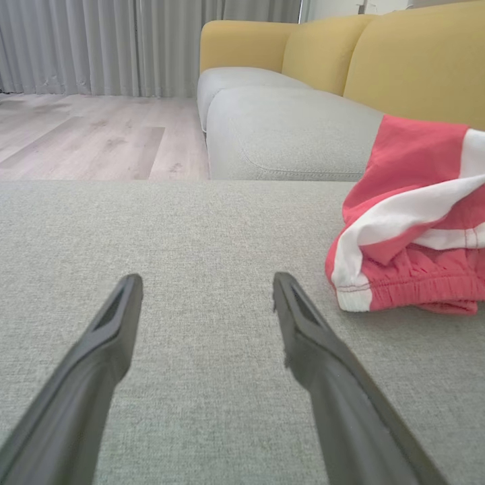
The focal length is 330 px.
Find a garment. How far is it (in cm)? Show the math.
Position in the image: (459, 236)
Edges: (464, 313), (469, 128)
Span in pixels = √((469 - 464)² + (313 - 128)²) = 185 px
Physical span ≈ 10.8 cm
Depth = focal length × physical span / span in pixels = 330 × 10.8 / 185 = 19.3 cm
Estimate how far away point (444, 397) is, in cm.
16.5
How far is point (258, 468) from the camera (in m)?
0.139
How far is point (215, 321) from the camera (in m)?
0.201
